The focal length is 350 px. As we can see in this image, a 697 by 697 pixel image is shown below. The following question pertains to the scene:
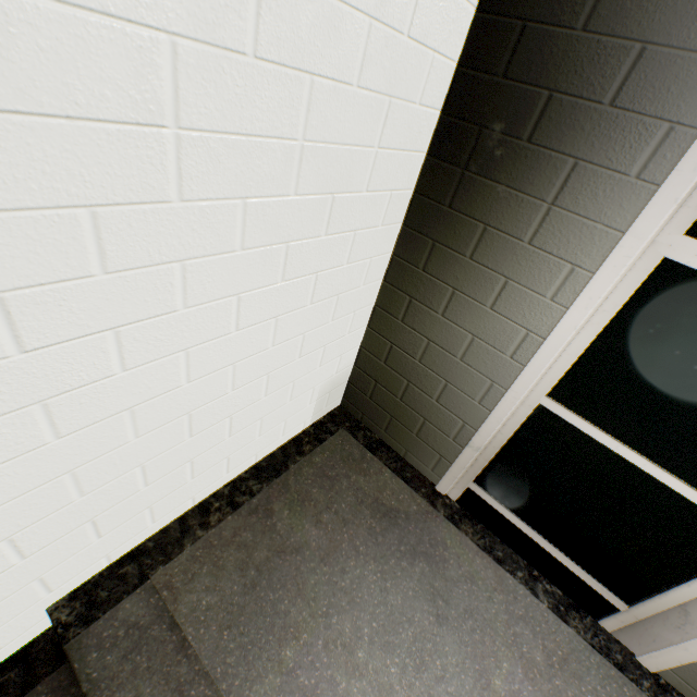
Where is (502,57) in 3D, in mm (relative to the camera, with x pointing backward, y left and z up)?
(-1327, -587, 1109)

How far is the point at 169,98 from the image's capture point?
76 centimetres

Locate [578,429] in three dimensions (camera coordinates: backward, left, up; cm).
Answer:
(-180, -119, -42)

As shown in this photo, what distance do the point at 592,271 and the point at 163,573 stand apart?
2261mm

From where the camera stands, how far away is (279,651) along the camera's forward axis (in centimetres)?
149

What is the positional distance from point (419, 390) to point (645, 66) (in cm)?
163

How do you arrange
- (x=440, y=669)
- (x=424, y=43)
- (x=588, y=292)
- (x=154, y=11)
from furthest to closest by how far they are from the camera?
(x=440, y=669)
(x=588, y=292)
(x=424, y=43)
(x=154, y=11)

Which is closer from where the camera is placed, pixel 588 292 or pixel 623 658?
pixel 588 292

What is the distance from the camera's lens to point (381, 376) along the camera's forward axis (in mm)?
2301

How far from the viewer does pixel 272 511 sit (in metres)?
1.93

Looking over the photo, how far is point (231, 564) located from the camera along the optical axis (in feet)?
5.54

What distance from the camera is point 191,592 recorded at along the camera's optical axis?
1565 mm

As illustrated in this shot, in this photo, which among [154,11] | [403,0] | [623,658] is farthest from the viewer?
[623,658]

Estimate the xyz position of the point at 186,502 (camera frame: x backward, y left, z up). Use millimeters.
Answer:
(-1784, 828, -789)

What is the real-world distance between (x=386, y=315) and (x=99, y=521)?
1.66 metres

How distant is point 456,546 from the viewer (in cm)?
204

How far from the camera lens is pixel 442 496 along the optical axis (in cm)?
227

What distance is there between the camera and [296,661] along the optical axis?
148cm

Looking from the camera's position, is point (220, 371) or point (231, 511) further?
point (231, 511)

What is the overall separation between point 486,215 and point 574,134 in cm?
40

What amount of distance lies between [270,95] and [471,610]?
235cm

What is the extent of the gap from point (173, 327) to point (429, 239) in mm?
1264

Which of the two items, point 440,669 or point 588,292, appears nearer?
point 588,292
